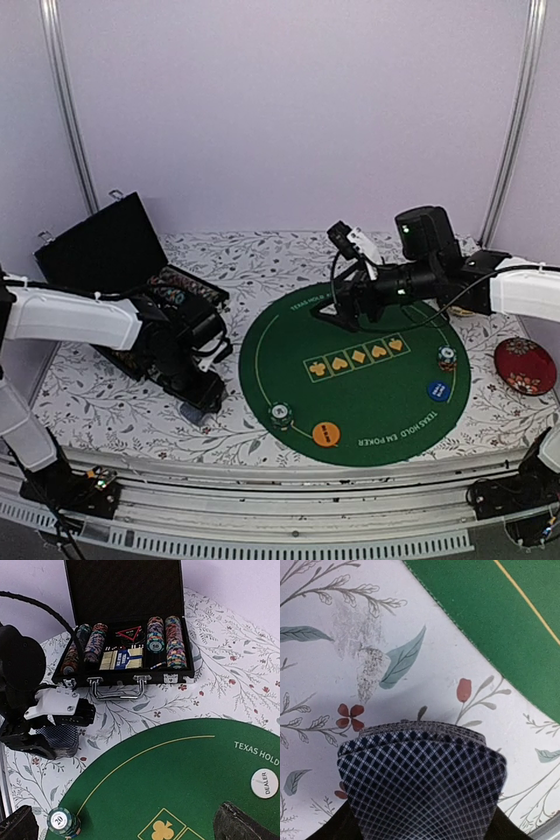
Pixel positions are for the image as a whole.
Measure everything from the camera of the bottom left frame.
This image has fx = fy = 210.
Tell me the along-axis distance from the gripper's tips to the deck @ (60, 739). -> 222 mm.
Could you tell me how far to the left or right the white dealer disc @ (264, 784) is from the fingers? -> 213 mm to the right.
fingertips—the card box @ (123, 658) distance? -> 384 mm.
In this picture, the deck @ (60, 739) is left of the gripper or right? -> Left.
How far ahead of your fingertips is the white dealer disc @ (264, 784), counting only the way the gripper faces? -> 124 mm.
